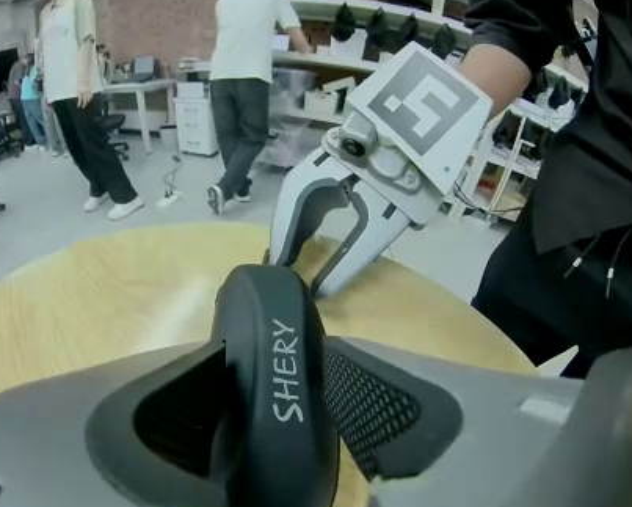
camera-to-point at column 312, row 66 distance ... 66.8 inches
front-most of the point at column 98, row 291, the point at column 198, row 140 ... the point at column 98, row 291
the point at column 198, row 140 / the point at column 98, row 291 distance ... 97.4 inches
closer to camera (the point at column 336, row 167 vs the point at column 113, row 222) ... the point at column 336, row 167
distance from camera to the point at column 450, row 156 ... 5.0 inches
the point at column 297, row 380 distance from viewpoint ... 4.1 inches
